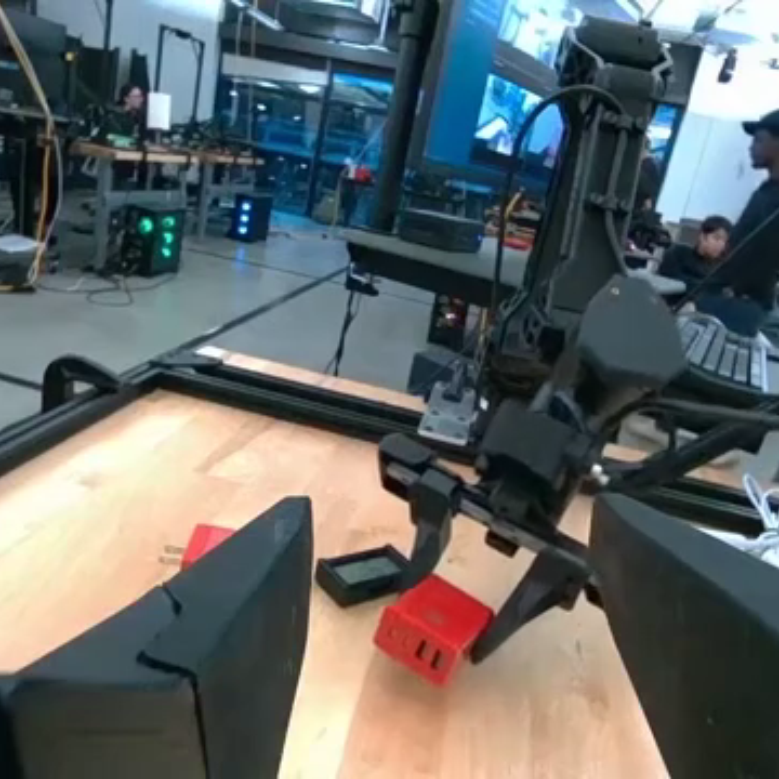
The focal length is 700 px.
Width of the red charger at pixel (433, 624) please. (in centimetres) Tell me briefly. Answer: roughly 4 centimetres
What depth does the camera see the red charger at pixel (433, 624) at in centimetres? Answer in a sentence. Answer: The camera is 37 centimetres from the red charger at pixel (433, 624).
